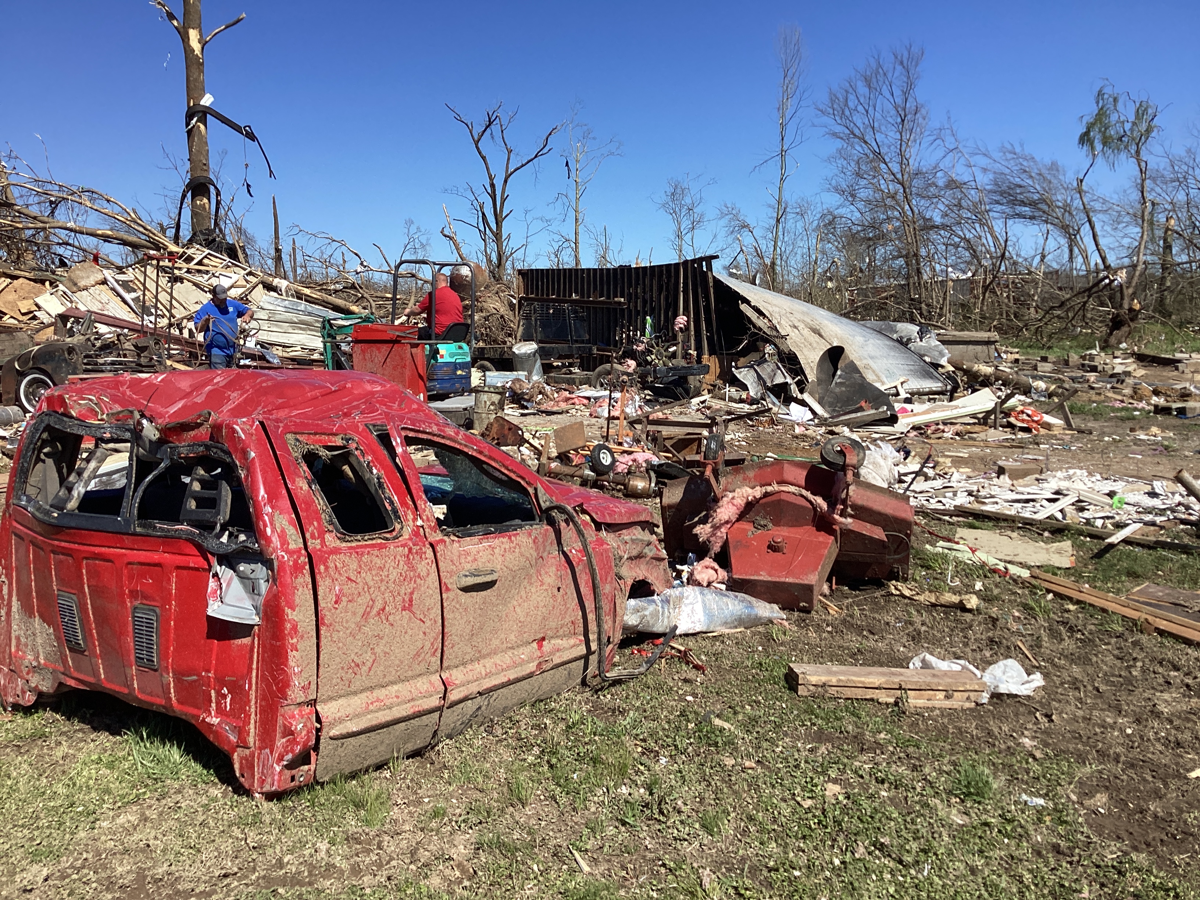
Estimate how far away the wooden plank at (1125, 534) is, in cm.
790.2
